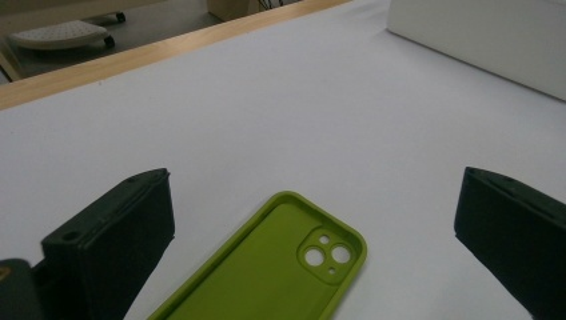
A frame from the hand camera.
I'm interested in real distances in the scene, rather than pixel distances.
1. dist the point at 431,87 to the point at 43,30? Roughly is fine.
approx. 1970 mm
2. Check which of the point at 431,87 and the point at 52,111 is farther from the camera.
the point at 431,87
3. What is the distance between the camera and the point at 393,148? Roughly is fine.
approx. 270 mm
4. What's the distance from my viewpoint to the point at 529,111? Roughly is fine.
approx. 315 mm
5. Check: the point at 79,135 nearer than 100 mm to camera? Answer yes or no.
no
